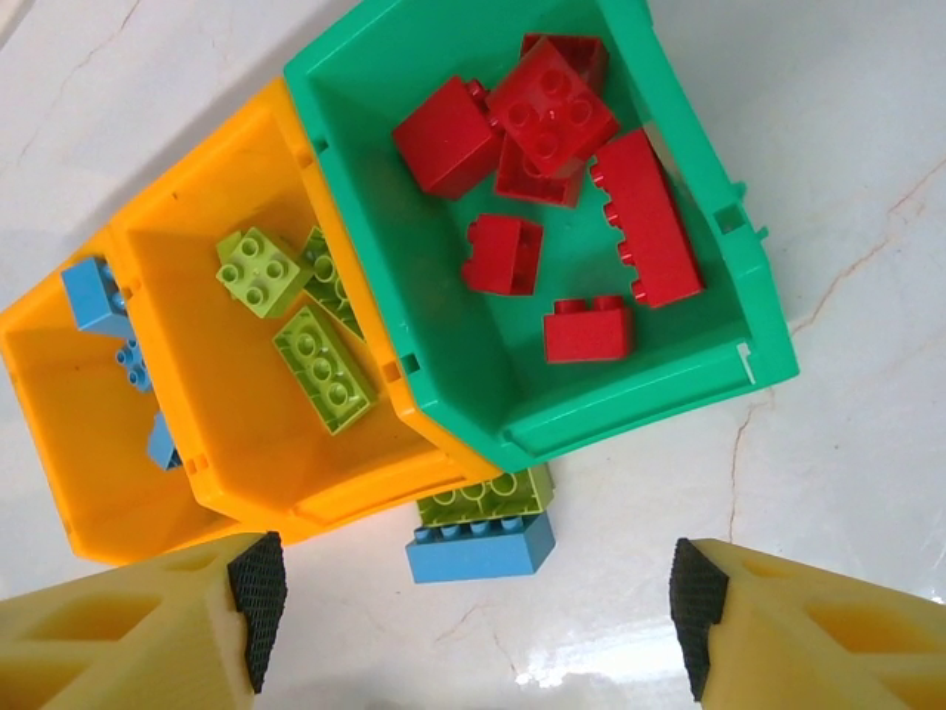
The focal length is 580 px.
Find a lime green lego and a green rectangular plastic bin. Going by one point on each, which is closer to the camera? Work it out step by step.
Lime green lego: pixel (327, 370), depth ≈ 31.2 cm
Green rectangular plastic bin: pixel (470, 354), depth ≈ 23.9 cm
Depths: 23.9 < 31.2
Answer: green rectangular plastic bin
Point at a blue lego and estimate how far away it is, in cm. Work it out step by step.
Pixel: (510, 546)
Edges: (409, 558), (554, 542)
Apparent size = √((554 − 409)² + (558 − 542)²) = 146 px
Actual size ≈ 6.9 cm
Depth = focal length × actual size / apparent size = 580 × 6.9 / 146 = 27.4 cm
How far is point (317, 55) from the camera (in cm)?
21.3
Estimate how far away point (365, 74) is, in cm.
22.4
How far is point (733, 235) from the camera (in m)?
0.162
